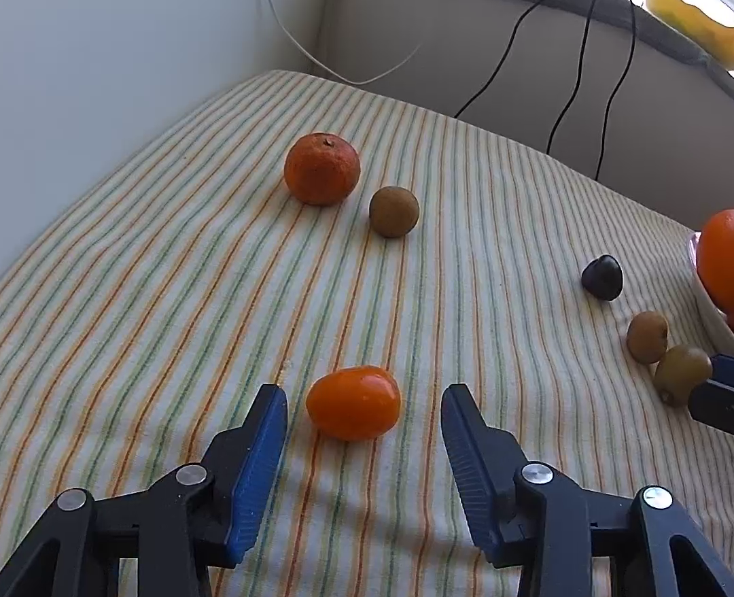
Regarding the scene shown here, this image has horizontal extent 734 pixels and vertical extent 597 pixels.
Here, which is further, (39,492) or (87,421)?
(87,421)

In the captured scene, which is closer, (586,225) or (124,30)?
(124,30)

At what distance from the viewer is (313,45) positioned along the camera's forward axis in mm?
442

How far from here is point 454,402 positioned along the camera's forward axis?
0.106 meters

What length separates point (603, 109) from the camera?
0.415 meters

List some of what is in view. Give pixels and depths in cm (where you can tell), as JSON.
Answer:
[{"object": "small oval orange fruit", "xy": [353, 403], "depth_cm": 12.0}, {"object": "yellow dish", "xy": [706, 29]}]

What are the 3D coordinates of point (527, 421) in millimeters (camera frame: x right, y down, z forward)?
(62, 48, 149)

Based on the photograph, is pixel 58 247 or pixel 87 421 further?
pixel 58 247

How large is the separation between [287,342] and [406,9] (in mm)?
432

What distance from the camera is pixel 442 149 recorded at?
11.36 inches

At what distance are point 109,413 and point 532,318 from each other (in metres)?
0.184

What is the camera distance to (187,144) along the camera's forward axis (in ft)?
0.726

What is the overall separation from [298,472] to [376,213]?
128 mm

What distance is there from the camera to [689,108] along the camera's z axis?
381mm

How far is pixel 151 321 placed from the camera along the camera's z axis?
0.138 m

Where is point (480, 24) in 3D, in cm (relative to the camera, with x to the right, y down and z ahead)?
(12.9, -30.9, 38.6)

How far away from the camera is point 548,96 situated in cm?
41.9

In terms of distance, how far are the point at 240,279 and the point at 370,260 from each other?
6.1cm
